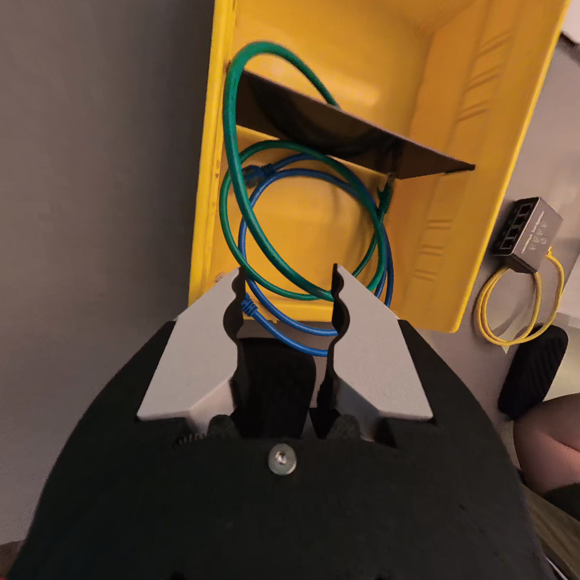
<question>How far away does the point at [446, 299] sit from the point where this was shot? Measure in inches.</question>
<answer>The distance between the lens and the point at [446, 299] is 8.4 inches.</answer>
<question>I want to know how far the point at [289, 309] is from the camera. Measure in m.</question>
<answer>The distance from the camera to the point at [289, 309] is 0.207 meters.</answer>
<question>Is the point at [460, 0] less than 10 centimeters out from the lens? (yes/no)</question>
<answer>No.</answer>
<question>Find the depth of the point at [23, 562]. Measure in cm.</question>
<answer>The z-distance from the camera to the point at [23, 562] is 4.1 centimeters.</answer>
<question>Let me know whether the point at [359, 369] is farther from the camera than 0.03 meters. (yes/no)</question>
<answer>Yes.</answer>
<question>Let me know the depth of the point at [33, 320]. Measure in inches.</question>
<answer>Measured from the camera, the point at [33, 320] is 7.4 inches away.</answer>
